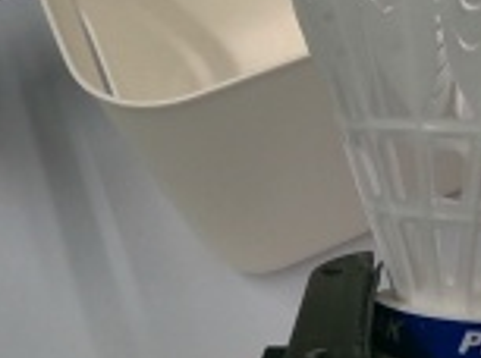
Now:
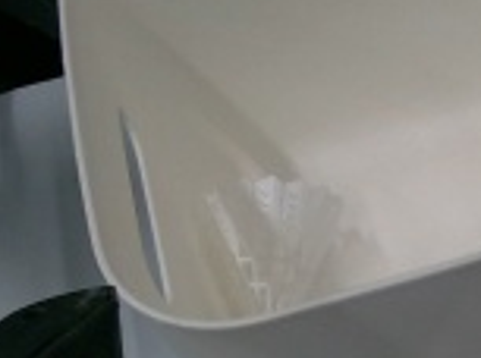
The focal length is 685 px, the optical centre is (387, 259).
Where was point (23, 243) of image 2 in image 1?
[3, 136]
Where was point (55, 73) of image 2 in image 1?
out of view
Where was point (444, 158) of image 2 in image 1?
hidden
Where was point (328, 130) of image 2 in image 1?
[253, 14]
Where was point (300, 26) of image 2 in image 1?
out of view
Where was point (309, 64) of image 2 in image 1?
out of view
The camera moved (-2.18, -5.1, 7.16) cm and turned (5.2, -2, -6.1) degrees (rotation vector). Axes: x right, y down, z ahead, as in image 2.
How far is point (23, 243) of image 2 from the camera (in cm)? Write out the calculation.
Same point in image 1: (3, 136)
Lens distortion: small
With the camera's turn undone = (3, 136) rotated by (-5.2, 2, 6.1) degrees = (50, 163)
Parallax in y = 163 - 243 = -80 px
Pixels from centre = 163 - 259 = -96 px
Depth = (focal length * move down - pixels from centre * move ahead) / parallax = (685 * (-5.1) - (-96) * 7.16) / (-80) = (-3493.5 - (-687.36)) / (-80) = -2806.14 / (-80) = 35.1 cm
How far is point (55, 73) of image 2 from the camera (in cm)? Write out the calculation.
Same point in image 1: out of view, so can't triangulate
Depth: about 43.0 cm
